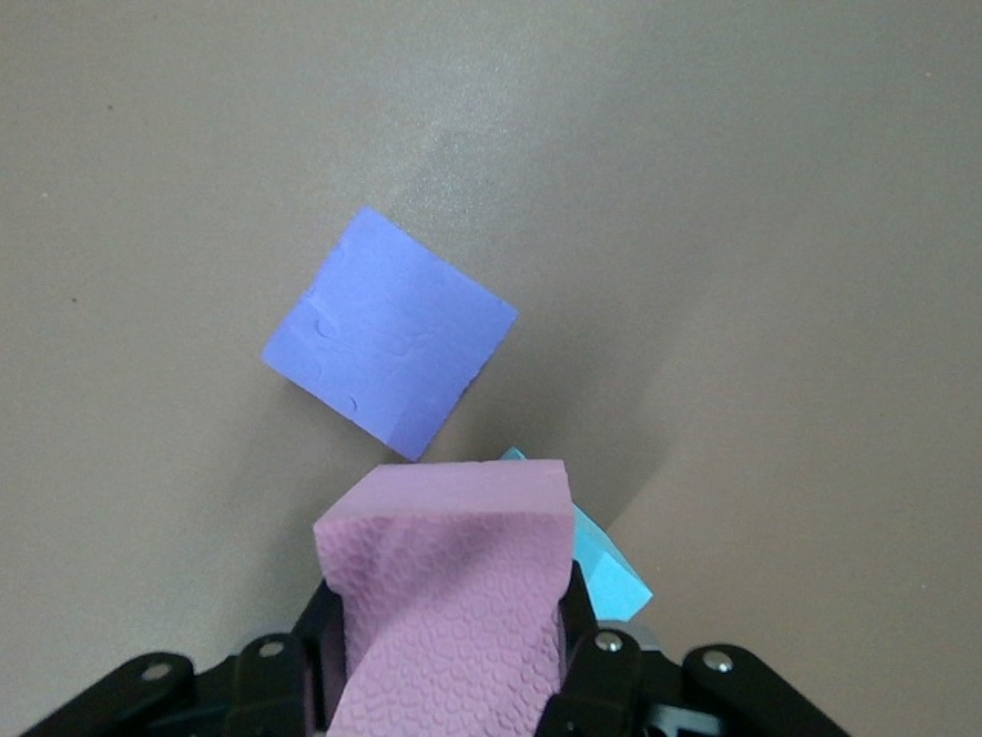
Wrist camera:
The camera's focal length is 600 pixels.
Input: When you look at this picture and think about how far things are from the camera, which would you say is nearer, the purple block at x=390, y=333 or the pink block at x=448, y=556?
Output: The pink block.
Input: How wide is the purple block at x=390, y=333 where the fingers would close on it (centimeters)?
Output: About 5.7 cm.
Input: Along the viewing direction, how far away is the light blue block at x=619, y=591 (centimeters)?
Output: About 20.4 cm.
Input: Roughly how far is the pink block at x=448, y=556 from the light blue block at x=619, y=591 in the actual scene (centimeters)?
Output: About 9.3 cm.
